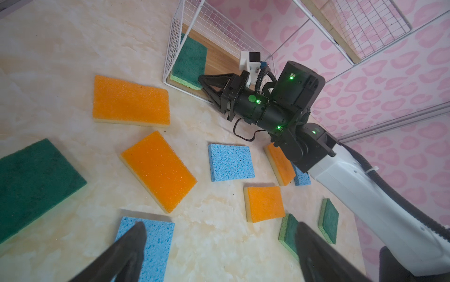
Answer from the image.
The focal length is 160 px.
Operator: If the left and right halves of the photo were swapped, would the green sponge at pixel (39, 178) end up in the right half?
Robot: Yes
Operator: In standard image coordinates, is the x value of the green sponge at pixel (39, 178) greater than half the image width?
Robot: No
